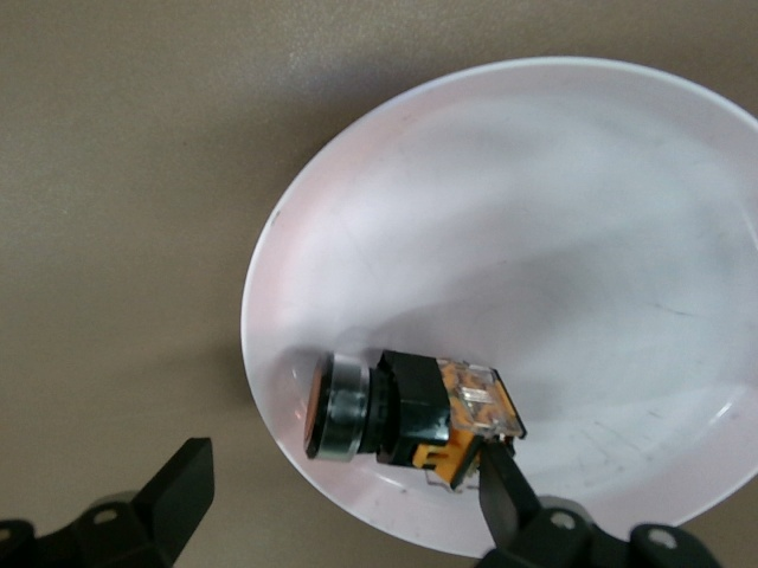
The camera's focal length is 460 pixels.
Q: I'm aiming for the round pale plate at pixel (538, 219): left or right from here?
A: right
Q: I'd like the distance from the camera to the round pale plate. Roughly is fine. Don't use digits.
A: six inches
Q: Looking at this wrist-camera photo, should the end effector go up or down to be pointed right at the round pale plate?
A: up
